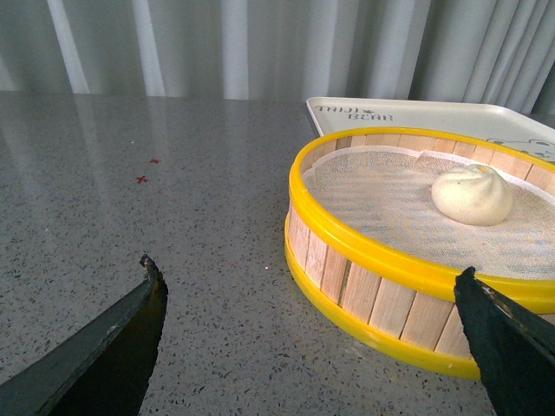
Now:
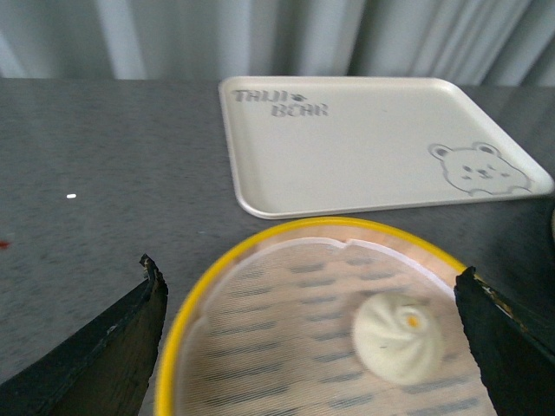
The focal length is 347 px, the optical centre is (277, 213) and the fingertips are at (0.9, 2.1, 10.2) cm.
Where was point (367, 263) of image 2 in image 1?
[439, 170]
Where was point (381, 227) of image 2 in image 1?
[448, 135]
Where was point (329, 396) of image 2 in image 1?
[416, 224]
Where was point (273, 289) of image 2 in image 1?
[363, 177]
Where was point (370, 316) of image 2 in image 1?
[446, 175]
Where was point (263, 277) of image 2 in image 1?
[353, 171]
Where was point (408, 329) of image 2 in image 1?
[478, 172]
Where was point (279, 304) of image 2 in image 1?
[368, 184]
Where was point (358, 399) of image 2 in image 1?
[441, 228]
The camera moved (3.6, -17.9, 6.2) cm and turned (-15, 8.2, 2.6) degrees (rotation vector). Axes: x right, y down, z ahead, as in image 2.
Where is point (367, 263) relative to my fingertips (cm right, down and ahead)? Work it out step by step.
Same point in image 1: (439, 170)
Lens distortion: small
Corrected for the turn = (439, 170) rotated by (15, -8.2, -2.6) degrees = (387, 71)
Disparity in y = 71 - 263 = -192 px
Pixels from centre = 71 - 213 = -142 px
Depth = (focal length * move down - pixels from centre * move ahead) / disparity = (347 * (-17.9) - (-142) * 6.2) / (-192) = (-6211.3 - (-880.4)) / (-192) = -5330.9 / (-192) = 27.8 cm
Right of the camera = (x - centre x) * depth / focal length = (367 - 277) * 27.8 / 347 = 7.2 cm
Down from the camera = (y - centre y) * depth / focal length = (263 - 213) * 27.8 / 347 = 4.0 cm
From the fingertips = (right, down, depth) - fingertips = (7.2, 4.0, 27.8) - (0.9, 2.1, 10.2) = (6.3, 1.9, 17.6) cm
Between the fingers? no
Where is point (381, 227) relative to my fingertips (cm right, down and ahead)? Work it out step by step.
Same point in image 1: (448, 135)
Lens distortion: small
Corrected for the turn = (448, 135) rotated by (15, -8.2, -2.6) degrees = (397, 32)
Disparity in y = 32 - 227 = -195 px
Pixels from centre = 32 - 213 = -181 px
Depth = (focal length * move down - pixels from centre * move ahead) / disparity = (347 * (-17.9) - (-181) * 6.2) / (-195) = (-6211.3 - (-1122.2)) / (-195) = -5089.1 / (-195) = 26.1 cm
Right of the camera = (x - centre x) * depth / focal length = (381 - 277) * 26.1 / 347 = 7.8 cm
Down from the camera = (y - centre y) * depth / focal length = (227 - 213) * 26.1 / 347 = 1.1 cm
From the fingertips = (right, down, depth) - fingertips = (7.8, 1.1, 26.1) - (0.9, 2.1, 10.2) = (6.9, -1.0, 15.9) cm
Between the fingers? no
